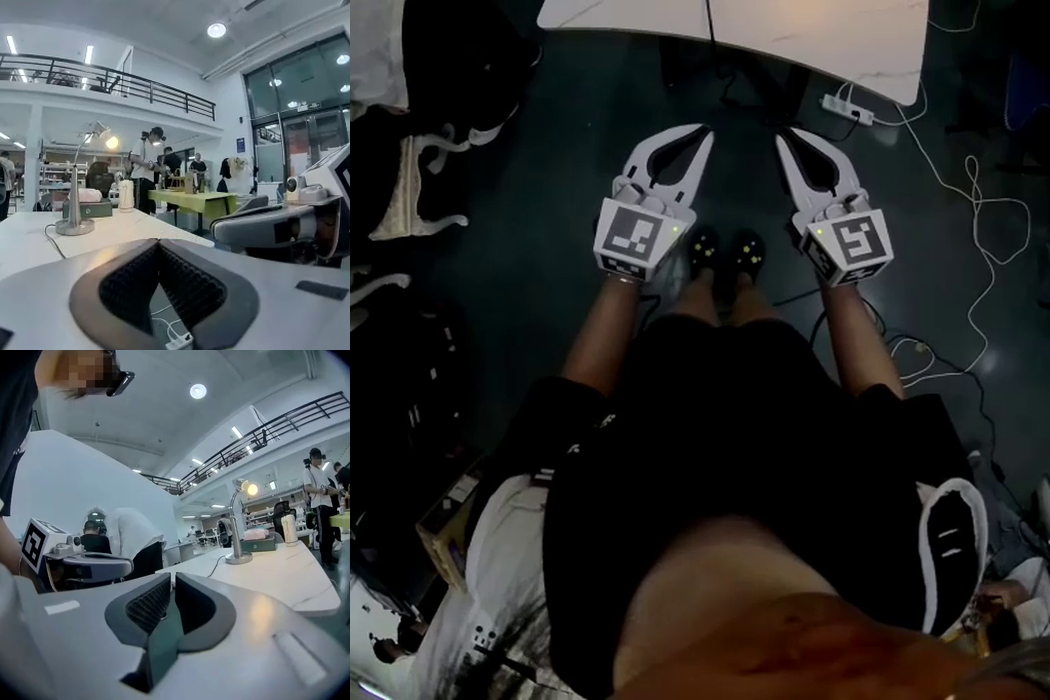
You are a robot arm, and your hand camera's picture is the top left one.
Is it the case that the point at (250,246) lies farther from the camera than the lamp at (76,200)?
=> Nope.
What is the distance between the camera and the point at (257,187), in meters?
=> 4.180 meters.
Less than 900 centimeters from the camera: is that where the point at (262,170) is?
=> Yep.
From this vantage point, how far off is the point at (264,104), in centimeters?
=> 433.2 centimeters.
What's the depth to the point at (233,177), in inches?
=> 189.6 inches.
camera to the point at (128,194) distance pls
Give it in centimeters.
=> 84.1 centimeters.
